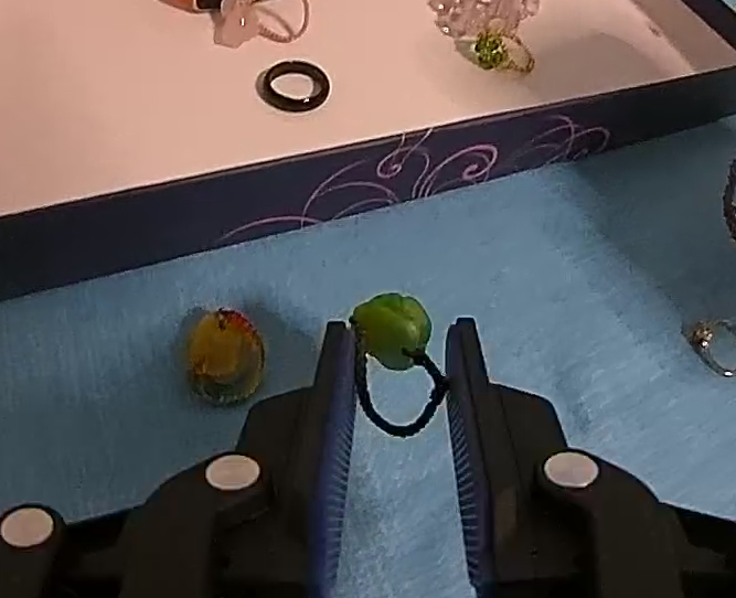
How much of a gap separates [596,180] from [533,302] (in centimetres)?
5.9

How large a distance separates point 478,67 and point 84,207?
0.15 metres

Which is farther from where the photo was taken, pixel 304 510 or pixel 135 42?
pixel 135 42

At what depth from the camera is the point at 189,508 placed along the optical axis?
79 mm

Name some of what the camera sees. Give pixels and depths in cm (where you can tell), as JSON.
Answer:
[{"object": "box", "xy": [280, 210], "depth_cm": 17.6}, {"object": "green bead charm", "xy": [391, 317], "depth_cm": 12.6}, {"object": "silver ring", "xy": [716, 344]}]

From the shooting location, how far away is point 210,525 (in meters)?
0.08

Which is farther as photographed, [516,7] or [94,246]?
[516,7]

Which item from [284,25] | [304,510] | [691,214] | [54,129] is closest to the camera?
[304,510]

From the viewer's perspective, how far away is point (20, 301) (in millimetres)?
160

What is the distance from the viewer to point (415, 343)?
0.416 feet

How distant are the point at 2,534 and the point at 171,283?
0.11m

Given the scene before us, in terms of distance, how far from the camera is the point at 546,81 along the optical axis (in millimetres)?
239

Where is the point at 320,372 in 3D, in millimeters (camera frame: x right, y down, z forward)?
(-7, 12, 108)

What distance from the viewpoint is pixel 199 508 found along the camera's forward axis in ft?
0.26

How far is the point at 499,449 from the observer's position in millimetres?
89

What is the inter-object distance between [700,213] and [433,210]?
0.315ft

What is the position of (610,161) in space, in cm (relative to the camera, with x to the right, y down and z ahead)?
(8.4, -4.6, 22.0)

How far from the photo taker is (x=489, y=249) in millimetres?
193
